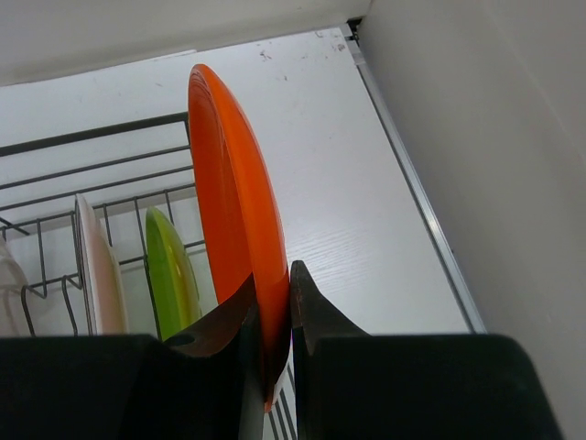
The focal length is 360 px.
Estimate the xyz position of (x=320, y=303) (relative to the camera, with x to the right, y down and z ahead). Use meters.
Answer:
(0.007, 0.022, 0.097)

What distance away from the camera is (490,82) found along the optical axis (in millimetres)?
324

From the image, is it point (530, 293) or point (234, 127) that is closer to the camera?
point (234, 127)

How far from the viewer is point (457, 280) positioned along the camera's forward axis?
390 mm

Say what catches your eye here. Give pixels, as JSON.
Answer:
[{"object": "orange plate", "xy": [233, 212]}]

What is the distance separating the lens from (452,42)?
1.163ft

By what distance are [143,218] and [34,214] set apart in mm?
108

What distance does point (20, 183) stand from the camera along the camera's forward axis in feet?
1.197

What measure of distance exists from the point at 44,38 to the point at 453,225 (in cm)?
48.5

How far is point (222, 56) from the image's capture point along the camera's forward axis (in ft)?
1.446

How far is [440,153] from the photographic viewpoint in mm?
414

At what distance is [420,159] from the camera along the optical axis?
440 millimetres

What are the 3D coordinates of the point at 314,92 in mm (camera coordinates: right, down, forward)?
(24, -158, 438)

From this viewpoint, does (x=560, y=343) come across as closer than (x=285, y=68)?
Yes

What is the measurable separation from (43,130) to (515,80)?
0.468 m

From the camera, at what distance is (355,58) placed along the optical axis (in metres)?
0.474

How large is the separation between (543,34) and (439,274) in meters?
0.230

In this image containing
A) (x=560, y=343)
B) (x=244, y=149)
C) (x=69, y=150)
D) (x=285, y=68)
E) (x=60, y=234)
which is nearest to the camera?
(x=244, y=149)
